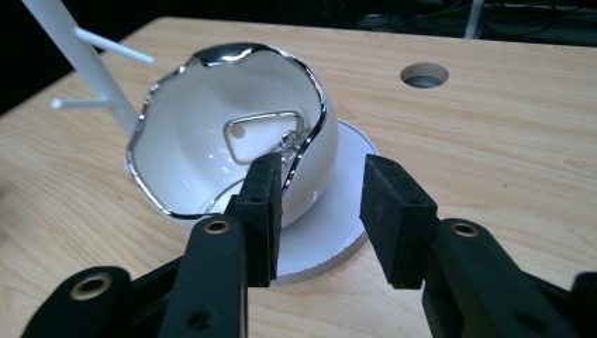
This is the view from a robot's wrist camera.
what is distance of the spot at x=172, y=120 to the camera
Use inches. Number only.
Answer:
9.2
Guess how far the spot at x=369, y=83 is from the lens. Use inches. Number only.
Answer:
13.4
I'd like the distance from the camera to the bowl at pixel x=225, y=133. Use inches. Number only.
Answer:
10.1
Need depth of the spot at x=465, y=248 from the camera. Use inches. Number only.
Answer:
2.5
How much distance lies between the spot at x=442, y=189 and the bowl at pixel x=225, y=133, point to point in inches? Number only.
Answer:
7.0
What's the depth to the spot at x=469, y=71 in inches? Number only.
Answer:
12.7
